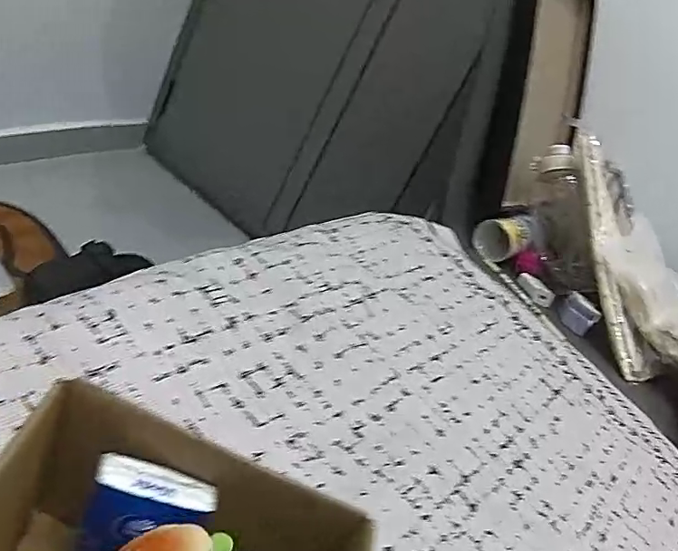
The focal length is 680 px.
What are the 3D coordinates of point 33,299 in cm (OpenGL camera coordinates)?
(-50.7, -3.0, -104.9)

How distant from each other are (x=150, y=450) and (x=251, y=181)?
1385 millimetres

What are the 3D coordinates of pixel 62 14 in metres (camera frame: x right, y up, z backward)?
(-0.562, 0.601, -1.319)

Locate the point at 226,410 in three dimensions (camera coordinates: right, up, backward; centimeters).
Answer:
(-7.4, -8.9, -43.3)

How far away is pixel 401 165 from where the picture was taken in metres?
1.42

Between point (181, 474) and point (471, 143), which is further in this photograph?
point (471, 143)

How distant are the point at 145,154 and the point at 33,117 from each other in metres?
0.38

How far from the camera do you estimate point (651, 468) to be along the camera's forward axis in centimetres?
63.9

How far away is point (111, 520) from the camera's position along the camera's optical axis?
0.26 m

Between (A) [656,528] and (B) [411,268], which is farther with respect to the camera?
(B) [411,268]

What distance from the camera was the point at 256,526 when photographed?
0.29 m

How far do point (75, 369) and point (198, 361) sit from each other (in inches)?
3.55

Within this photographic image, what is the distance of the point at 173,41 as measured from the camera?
1640 millimetres

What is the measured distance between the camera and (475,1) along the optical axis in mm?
1257

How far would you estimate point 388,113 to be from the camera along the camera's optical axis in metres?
1.41

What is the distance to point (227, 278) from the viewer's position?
21.58 inches

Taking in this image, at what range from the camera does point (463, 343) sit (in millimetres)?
649

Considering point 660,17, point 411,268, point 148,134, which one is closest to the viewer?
point 411,268

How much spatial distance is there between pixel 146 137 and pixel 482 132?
44.03 inches

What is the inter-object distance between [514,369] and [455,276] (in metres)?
0.14

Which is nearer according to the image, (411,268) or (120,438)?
(120,438)

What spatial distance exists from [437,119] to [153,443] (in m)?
1.18

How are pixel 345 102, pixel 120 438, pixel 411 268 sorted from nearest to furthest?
pixel 120 438 < pixel 411 268 < pixel 345 102
